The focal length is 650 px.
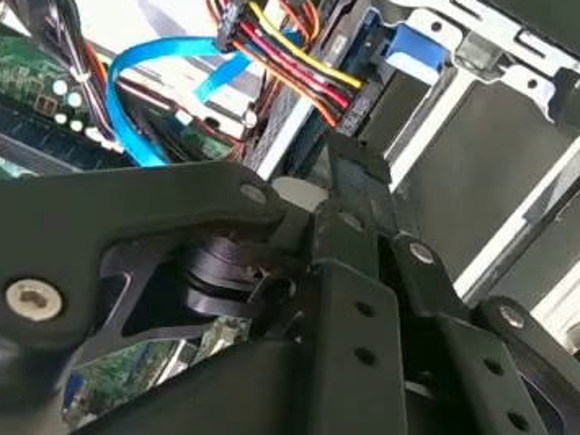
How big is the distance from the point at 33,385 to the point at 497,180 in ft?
0.752

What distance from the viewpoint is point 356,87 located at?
0.661ft

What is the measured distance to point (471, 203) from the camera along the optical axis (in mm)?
286

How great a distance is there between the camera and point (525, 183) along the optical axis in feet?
0.764

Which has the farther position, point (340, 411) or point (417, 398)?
point (417, 398)

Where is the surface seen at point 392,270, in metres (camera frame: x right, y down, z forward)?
(0.019, 0.010, 0.121)

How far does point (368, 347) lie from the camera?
0.274ft

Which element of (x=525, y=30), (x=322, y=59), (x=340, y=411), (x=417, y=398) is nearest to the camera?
(x=340, y=411)

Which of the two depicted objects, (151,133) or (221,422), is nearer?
(221,422)

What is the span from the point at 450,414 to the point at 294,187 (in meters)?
0.054

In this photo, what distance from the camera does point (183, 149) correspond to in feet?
1.042

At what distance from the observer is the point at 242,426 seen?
0.240 feet

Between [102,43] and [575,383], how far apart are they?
12.59 inches

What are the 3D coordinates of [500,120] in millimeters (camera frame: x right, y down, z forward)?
(97, -44, 294)

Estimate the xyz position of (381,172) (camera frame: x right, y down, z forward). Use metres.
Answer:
(0.021, -0.010, 0.151)

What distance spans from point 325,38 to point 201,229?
0.159 m

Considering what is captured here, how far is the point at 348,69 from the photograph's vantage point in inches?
8.23

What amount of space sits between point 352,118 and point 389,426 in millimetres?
140

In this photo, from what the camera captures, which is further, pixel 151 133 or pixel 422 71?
pixel 151 133

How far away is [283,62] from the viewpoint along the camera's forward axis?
0.662 ft

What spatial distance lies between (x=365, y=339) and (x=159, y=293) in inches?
1.51

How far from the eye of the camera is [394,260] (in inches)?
4.81

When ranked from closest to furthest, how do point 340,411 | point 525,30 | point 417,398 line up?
point 340,411 → point 417,398 → point 525,30
